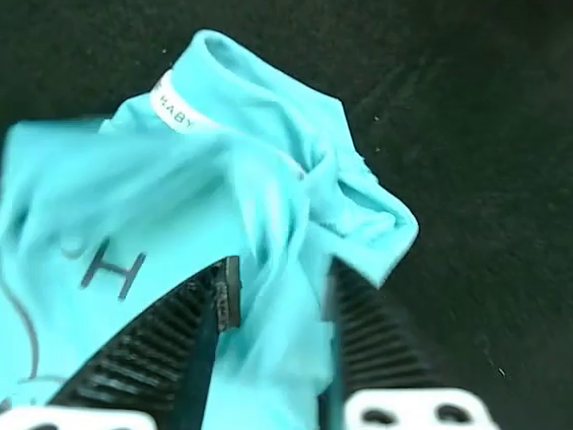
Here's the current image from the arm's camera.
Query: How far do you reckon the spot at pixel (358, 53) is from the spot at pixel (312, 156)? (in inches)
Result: ~2.1 in.
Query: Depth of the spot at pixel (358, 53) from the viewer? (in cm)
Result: ~18.0 cm.
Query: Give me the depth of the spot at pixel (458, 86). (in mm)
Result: ~178 mm.
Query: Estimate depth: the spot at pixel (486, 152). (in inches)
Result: ~7.1 in.
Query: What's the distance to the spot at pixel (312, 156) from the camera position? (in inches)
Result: ~6.1 in.
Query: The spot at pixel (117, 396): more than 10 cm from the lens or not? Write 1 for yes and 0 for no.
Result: 0
